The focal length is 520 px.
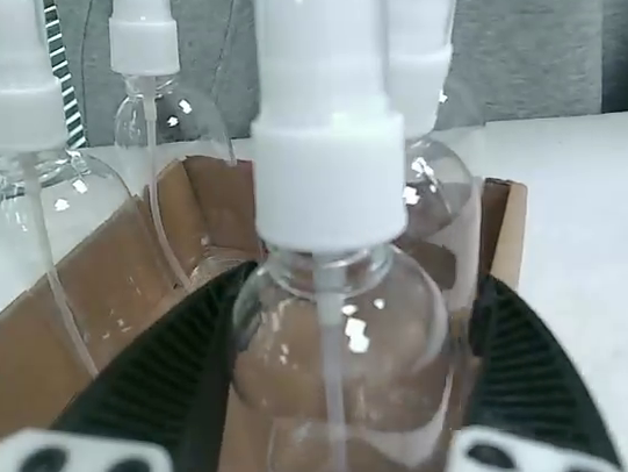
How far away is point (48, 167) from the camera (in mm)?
161

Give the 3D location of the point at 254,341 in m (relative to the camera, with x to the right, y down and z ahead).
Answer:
(-0.012, 0.020, 0.102)

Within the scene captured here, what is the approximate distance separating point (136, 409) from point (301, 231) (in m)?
0.041

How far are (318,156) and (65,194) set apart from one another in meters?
0.116

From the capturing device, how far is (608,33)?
0.336 m

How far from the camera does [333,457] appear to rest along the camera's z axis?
9.7cm

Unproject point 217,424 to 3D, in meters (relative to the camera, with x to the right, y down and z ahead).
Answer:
(-0.019, 0.038, 0.106)

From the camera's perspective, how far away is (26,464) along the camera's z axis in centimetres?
7.1

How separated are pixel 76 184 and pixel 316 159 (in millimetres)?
115

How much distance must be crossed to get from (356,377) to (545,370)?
33 millimetres

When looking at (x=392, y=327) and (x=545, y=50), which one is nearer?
(x=392, y=327)

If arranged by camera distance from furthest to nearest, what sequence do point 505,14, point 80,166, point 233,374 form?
point 505,14 → point 80,166 → point 233,374

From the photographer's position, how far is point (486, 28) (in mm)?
336

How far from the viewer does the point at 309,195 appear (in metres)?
0.087

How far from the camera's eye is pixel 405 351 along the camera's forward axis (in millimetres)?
101

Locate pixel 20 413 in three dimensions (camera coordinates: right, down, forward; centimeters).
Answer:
(-10.9, 6.6, 19.5)

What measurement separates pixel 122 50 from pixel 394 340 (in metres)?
0.146

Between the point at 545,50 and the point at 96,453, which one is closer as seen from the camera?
the point at 96,453

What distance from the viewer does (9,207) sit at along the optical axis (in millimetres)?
160

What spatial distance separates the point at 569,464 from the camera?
74mm

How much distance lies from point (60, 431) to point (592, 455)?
78mm

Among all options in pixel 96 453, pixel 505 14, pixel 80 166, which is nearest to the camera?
pixel 96 453
